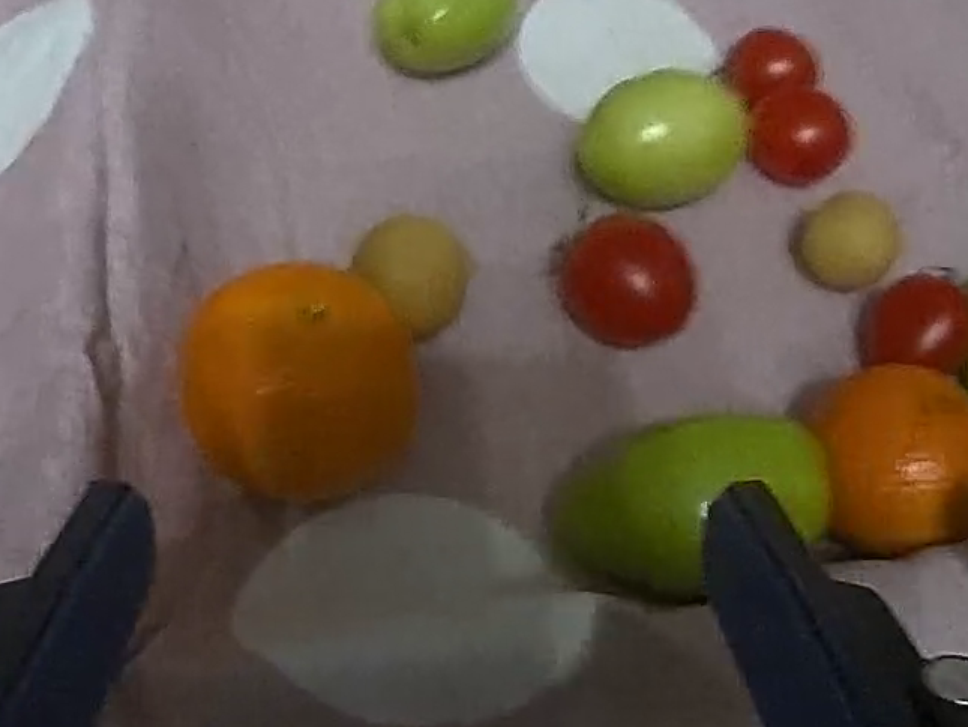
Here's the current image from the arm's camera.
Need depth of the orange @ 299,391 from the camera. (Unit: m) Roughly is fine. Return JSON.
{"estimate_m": 0.16}
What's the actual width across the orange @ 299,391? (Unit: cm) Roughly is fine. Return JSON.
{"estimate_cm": 4}
